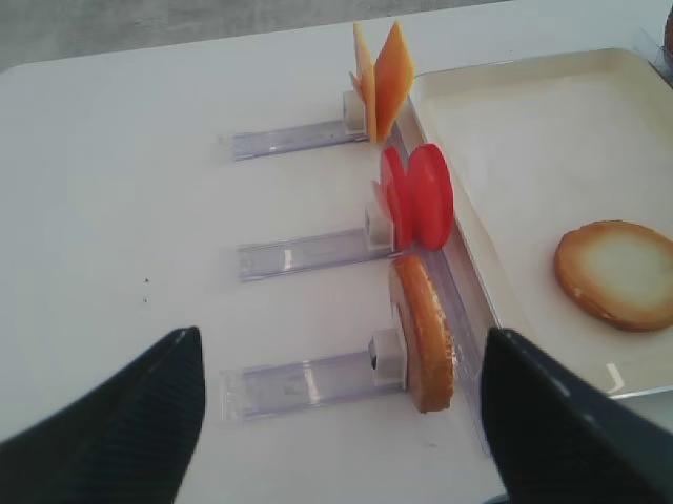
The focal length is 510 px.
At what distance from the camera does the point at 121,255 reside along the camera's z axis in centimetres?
44.8

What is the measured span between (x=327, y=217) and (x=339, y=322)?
106mm

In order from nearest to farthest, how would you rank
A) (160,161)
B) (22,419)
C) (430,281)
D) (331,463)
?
(430,281) < (331,463) < (22,419) < (160,161)

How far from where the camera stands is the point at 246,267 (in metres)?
0.43

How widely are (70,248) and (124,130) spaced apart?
0.16 m

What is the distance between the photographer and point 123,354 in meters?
0.39

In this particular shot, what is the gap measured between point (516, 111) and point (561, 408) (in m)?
0.50

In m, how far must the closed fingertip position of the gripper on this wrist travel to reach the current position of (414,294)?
0.18

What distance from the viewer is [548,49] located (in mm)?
592

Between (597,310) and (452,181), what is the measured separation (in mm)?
165

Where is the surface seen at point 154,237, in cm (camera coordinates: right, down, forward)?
(-16.3, 0.7, 45.9)

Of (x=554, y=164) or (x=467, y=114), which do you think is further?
(x=467, y=114)

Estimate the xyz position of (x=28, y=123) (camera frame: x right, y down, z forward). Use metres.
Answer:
(-0.341, -0.117, 0.573)

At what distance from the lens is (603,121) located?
0.52 metres

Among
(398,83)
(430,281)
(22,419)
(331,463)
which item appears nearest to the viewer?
(430,281)

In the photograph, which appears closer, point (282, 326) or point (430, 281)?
point (430, 281)

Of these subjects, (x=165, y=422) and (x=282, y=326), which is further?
(x=282, y=326)

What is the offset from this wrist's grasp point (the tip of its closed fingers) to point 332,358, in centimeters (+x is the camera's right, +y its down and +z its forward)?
(-0.4, 6.6, 25.4)

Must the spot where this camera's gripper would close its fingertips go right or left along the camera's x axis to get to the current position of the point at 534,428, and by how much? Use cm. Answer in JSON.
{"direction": "right", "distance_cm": 3.3}

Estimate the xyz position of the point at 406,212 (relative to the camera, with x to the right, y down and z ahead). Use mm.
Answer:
(50, -12, 377)

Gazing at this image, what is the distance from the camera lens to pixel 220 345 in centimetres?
38.8

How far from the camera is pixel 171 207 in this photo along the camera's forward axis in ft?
1.58

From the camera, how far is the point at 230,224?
463mm

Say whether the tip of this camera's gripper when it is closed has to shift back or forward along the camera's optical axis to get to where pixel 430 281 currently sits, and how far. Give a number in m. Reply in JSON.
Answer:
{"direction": "forward", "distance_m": 0.177}

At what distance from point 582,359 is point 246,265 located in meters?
0.27

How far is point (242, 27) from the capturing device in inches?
78.58

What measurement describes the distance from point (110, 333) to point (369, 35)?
1.504ft
